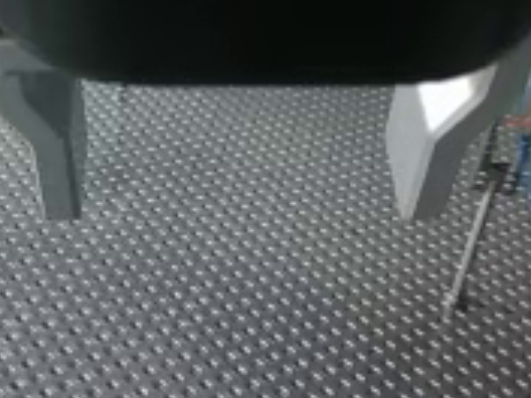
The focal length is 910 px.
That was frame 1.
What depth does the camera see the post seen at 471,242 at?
Roughly 0.706m from the viewpoint.
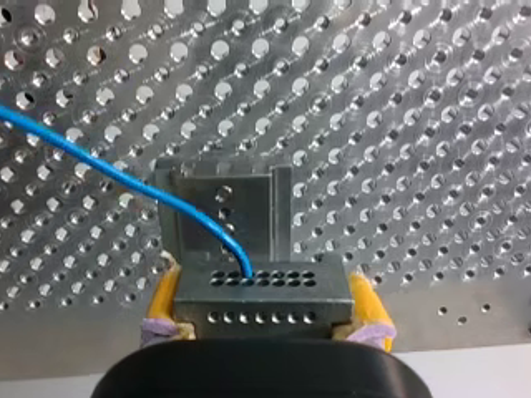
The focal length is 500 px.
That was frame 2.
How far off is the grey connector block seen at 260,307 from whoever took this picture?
It's 0.134m away.
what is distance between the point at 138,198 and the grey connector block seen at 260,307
The distance is about 0.168m.
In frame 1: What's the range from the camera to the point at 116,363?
The camera is 0.627m from the point at 116,363.
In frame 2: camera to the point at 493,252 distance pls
0.319m from the camera.
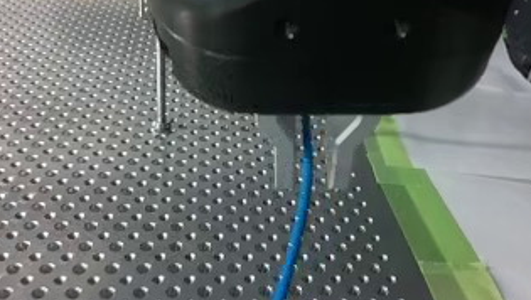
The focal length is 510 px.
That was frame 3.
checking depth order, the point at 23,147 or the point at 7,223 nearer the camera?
That would be the point at 7,223.
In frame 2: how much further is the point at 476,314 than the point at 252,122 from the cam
The gap is 0.077m.
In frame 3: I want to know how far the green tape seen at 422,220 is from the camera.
It's 0.415m away.
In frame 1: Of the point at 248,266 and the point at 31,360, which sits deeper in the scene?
That's the point at 248,266.
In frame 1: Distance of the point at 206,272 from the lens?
Maybe 0.719m.
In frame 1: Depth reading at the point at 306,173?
Around 0.857m.
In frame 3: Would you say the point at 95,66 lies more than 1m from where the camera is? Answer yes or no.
No.
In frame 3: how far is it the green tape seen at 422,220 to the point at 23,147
Close to 0.338m.
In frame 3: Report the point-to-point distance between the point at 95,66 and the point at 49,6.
Best guess: 0.199m.
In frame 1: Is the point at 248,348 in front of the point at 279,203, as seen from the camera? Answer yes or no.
Yes.
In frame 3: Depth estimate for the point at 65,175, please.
Roughly 0.411m.
